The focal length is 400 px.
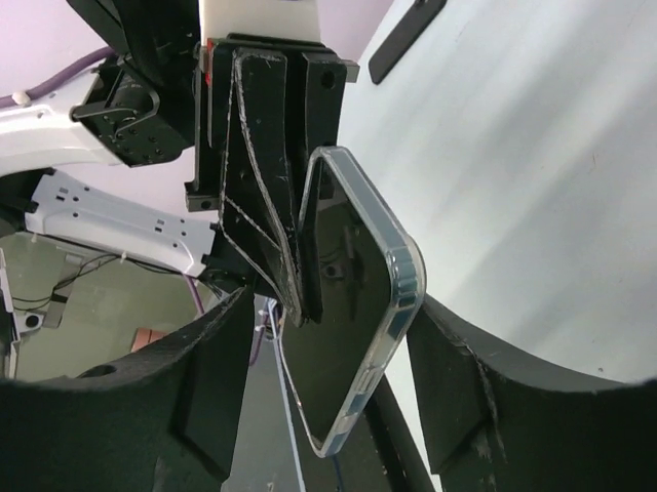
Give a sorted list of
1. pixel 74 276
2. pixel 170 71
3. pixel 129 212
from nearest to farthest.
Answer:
pixel 170 71 → pixel 129 212 → pixel 74 276

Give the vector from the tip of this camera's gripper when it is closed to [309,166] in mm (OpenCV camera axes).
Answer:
(-8, -49, 9)

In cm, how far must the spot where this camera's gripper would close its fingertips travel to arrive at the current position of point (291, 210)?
5.3

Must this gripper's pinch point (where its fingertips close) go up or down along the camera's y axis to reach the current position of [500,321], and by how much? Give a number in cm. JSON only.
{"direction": "down", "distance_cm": 3.9}

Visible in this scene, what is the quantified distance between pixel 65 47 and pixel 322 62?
2.075 feet

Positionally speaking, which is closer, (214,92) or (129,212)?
(214,92)

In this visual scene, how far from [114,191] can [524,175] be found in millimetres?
736

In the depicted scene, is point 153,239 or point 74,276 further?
point 74,276

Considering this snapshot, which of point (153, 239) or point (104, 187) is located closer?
point (153, 239)

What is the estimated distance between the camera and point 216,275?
0.512 meters

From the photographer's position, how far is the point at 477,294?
0.332m

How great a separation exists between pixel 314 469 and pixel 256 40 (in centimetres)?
41.4

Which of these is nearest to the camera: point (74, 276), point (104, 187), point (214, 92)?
point (214, 92)

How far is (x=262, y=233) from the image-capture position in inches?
8.23

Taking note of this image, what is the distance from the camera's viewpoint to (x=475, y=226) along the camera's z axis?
1.175ft

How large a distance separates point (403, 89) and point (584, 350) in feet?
1.338

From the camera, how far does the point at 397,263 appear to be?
113 mm

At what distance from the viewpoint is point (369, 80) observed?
2.105 feet

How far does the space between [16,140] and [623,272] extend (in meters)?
0.447

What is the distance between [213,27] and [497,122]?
0.290m

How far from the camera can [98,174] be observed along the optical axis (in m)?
0.753

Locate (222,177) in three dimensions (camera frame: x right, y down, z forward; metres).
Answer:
(-0.059, -0.038, 0.213)

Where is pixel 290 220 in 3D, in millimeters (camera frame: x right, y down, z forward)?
(-20, -13, 185)

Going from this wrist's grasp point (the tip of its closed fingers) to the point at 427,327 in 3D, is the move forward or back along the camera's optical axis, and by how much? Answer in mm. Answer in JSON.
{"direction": "back", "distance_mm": 41}

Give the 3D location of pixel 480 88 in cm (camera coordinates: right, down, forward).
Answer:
(15.3, -16.6, 41.2)

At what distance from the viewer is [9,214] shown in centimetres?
40.9

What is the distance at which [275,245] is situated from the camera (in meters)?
0.198
